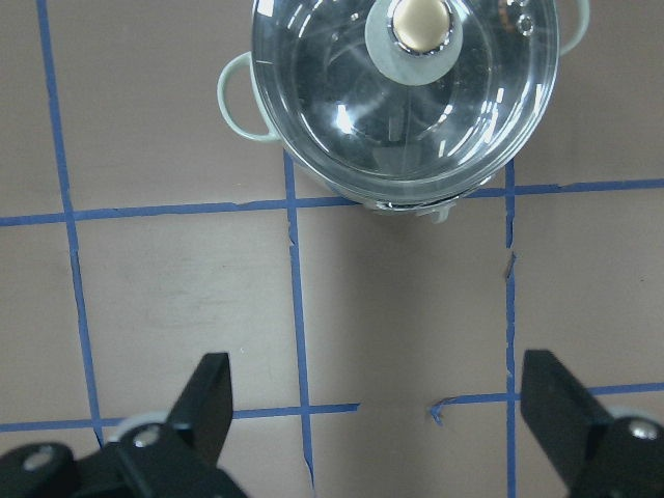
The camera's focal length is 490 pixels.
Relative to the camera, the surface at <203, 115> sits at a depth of 51.7 centimeters.
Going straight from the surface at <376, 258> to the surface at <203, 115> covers 24.1 centimeters.
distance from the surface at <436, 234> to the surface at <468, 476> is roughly 29.3 centimeters
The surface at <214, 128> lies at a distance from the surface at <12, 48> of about 22.2 centimeters.
